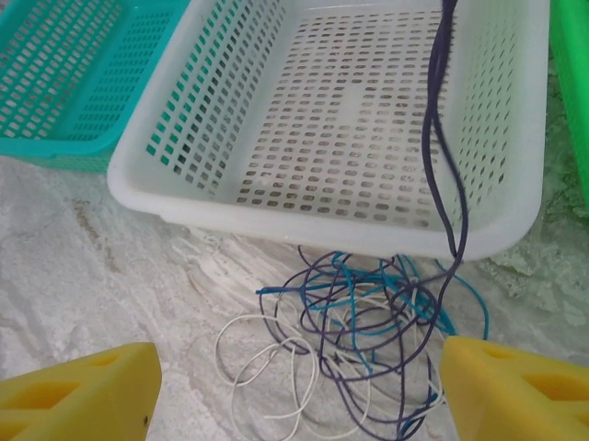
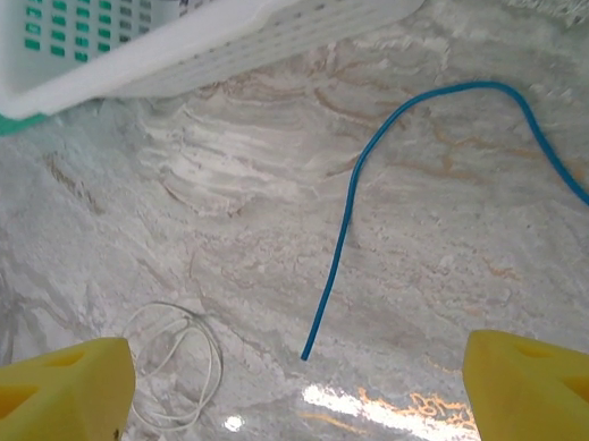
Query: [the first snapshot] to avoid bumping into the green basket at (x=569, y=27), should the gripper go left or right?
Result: Left.
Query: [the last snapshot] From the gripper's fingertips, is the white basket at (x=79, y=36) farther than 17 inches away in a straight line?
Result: No.
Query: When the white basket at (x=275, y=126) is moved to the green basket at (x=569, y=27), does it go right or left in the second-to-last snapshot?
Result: Right.
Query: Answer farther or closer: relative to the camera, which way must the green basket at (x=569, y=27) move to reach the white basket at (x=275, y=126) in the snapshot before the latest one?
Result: Farther.
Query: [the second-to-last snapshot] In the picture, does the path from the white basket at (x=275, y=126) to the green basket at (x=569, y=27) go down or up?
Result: Up.
